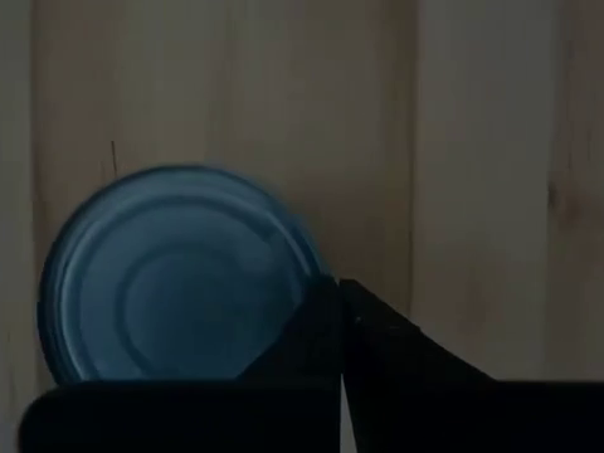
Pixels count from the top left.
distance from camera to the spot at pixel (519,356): 140 millimeters
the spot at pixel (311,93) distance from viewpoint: 140 millimeters
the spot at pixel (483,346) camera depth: 141 millimeters
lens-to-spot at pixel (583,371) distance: 140 millimeters
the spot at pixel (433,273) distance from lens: 141 millimeters
